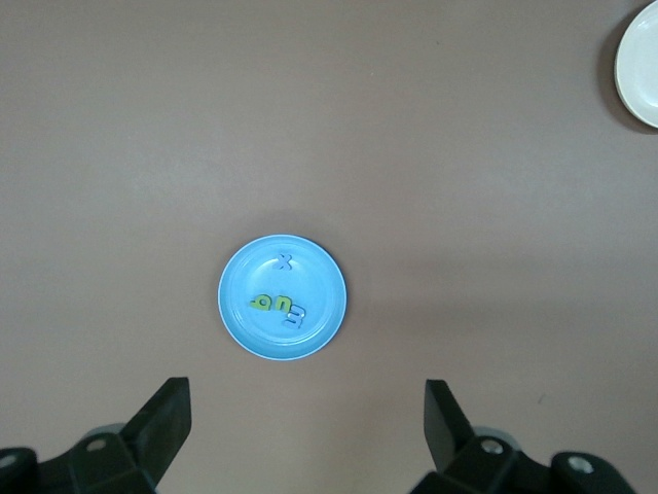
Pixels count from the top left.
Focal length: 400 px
**Question:** What distance is the point at (209, 408) from the camera at?
**Answer:** ~65.8 centimeters

**Question:** Depth to the point at (5, 287), please.
**Answer:** ~63.4 centimeters

**Question:** Distance of the point at (560, 290) from the lens?
**Answer:** ~65.0 centimeters

**Question:** How far is the point at (5, 287) to the point at (446, 57)?
**Answer:** ~78.8 centimeters

